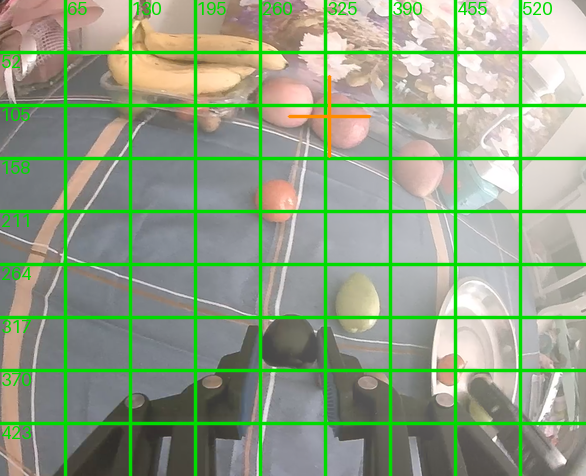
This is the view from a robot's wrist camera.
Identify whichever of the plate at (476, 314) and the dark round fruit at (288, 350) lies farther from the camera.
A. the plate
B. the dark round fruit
A.
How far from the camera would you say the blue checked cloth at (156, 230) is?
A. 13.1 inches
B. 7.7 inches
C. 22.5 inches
B.
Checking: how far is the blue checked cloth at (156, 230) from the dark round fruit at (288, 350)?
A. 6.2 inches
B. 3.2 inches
A.
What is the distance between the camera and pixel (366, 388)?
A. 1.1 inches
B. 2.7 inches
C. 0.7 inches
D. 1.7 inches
B.
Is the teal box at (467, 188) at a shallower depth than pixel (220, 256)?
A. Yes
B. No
B.
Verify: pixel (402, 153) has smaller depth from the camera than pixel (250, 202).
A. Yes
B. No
B.
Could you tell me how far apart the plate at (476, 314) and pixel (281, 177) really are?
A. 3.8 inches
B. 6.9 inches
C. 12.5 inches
C.
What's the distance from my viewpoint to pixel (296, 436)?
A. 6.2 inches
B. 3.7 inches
A.
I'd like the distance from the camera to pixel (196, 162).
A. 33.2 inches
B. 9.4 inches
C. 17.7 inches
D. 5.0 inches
B.
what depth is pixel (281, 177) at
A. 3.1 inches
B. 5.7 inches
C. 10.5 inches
C.
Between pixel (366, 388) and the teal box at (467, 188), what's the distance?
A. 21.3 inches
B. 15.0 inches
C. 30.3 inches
B.
